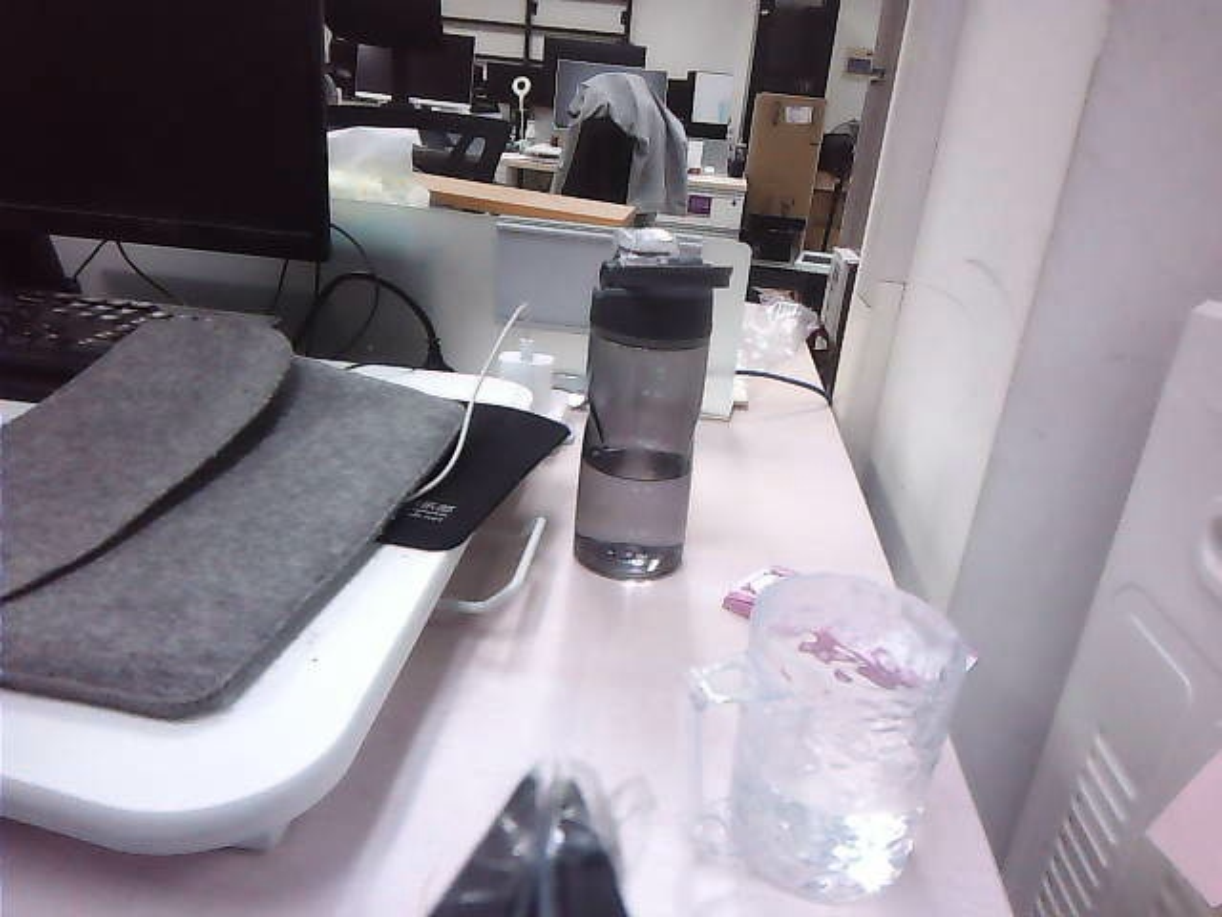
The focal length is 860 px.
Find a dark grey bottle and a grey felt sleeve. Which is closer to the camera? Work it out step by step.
Dark grey bottle: pixel (640, 423), depth ≈ 49.5 cm
Grey felt sleeve: pixel (174, 497), depth ≈ 42.0 cm
Depths: 42.0 < 49.5
Answer: grey felt sleeve
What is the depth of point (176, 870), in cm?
31.4
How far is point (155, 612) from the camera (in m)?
0.332
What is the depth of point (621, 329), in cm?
47.3
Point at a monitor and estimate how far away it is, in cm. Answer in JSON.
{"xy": [163, 115], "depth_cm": 55.2}
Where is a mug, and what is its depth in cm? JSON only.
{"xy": [841, 747], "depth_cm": 29.8}
